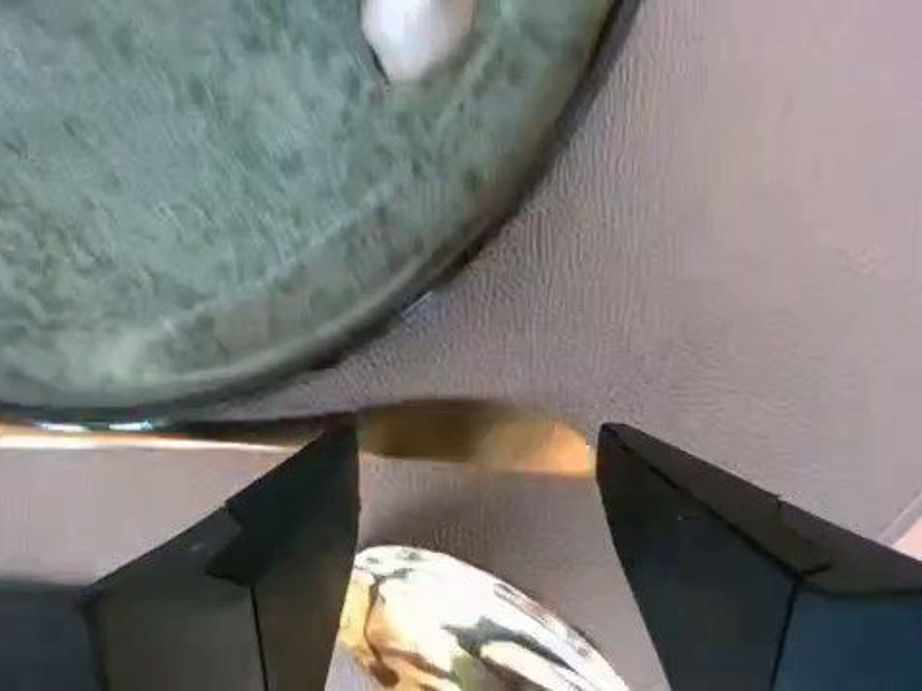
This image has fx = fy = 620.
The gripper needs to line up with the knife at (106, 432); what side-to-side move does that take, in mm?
Left: 85 mm

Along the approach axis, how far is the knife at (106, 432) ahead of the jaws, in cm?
Roughly 3 cm

